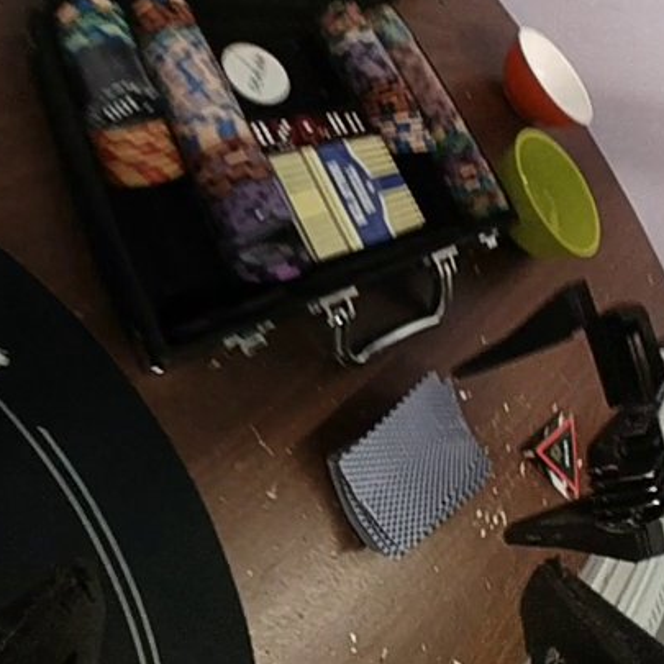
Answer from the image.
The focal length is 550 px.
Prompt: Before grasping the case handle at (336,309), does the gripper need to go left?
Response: no

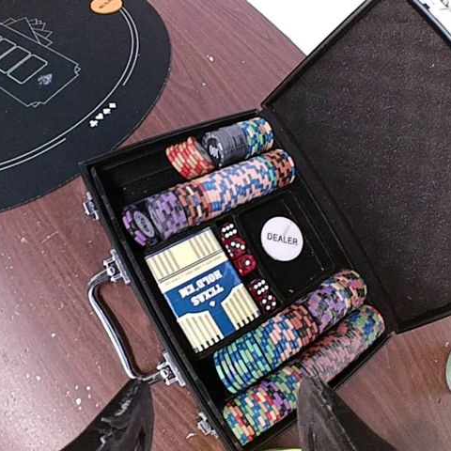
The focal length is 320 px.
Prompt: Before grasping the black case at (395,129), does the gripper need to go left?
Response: no

